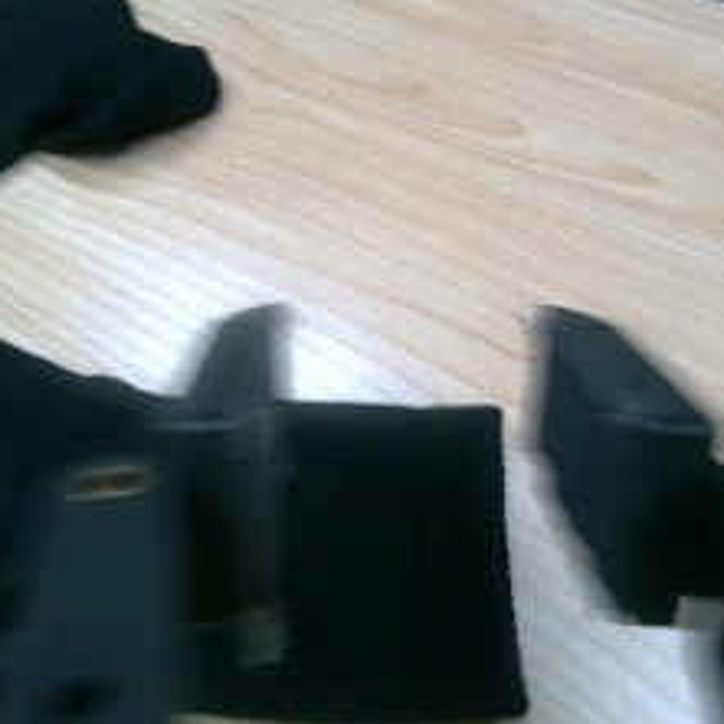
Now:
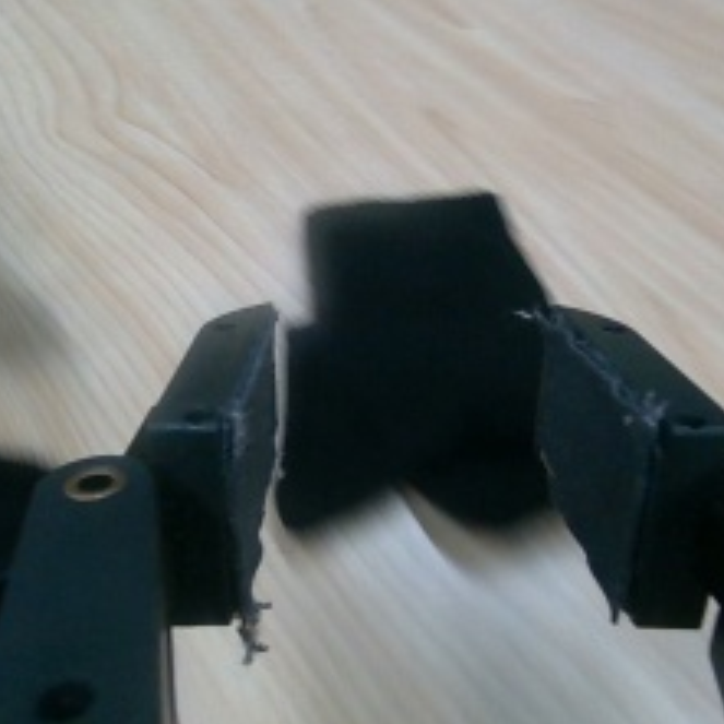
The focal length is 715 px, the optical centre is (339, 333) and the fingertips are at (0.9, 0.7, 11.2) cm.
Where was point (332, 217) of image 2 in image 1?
out of view
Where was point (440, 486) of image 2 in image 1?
[66, 146]
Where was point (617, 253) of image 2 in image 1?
out of view
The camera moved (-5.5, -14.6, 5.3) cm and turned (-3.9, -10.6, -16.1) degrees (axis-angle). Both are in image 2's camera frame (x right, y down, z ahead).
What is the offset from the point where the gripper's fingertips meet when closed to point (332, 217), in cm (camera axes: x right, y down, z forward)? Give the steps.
Same point in image 1: out of view, so can't triangulate
Estimated depth ≈ 25.5 cm
Right of the camera = (x - centre x) * depth / focal length = (332 - 339) * 25.5 / 715 = -0.2 cm
Down from the camera = (y - centre y) * depth / focal length = (217 - 333) * 25.5 / 715 = -4.1 cm
Offset = (right, down, depth) - fingertips = (-0.2, -4.1, 25.5) - (0.9, 0.7, 11.2) = (-1.1, -4.8, 14.3) cm
Between the fingers? no
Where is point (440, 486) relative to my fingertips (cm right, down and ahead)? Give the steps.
Same point in image 1: (66, 146)
Lens distortion: small
With the camera's turn undone = (66, 146) rotated by (3.9, 10.6, 16.1) degrees = (270, 54)
Shift in y = 54 - 486 = -432 px
Pixels from centre = 54 - 333 = -279 px
Depth = (focal length * move down - pixels from centre * move ahead) / shift = (715 * (-14.6) - (-279) * 5.3) / (-432) = (-10439 - (-1478.7)) / (-432) = -8960.3 / (-432) = 20.7 cm
Right of the camera = (x - centre x) * depth / focal length = (440 - 339) * 20.7 / 715 = 2.9 cm
Down from the camera = (y - centre y) * depth / focal length = (486 - 333) * 20.7 / 715 = 4.4 cm
Offset = (right, down, depth) - fingertips = (2.9, 4.4, 20.7) - (0.9, 0.7, 11.2) = (2.0, 3.7, 9.5) cm
Between the fingers? no
